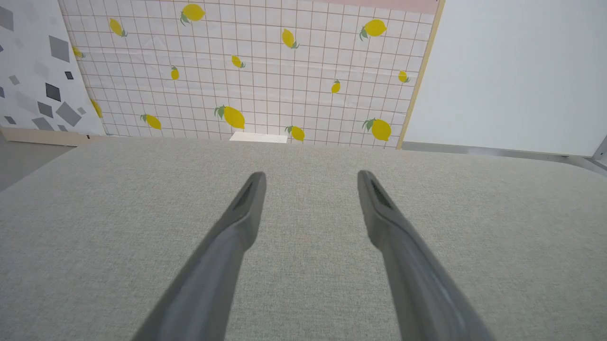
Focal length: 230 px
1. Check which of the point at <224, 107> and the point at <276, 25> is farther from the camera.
the point at <224, 107>
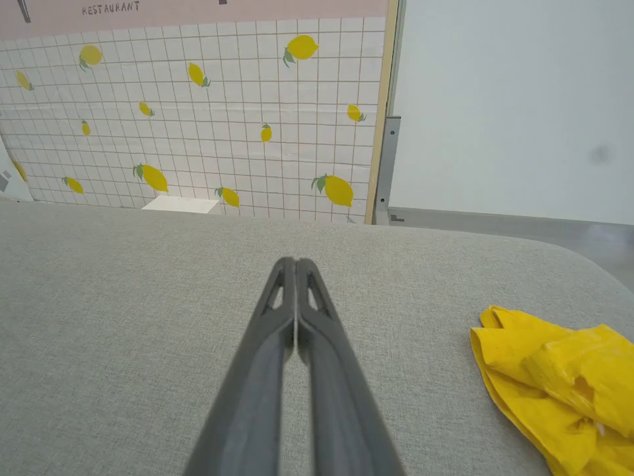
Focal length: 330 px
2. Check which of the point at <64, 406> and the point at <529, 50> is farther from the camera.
the point at <529, 50>
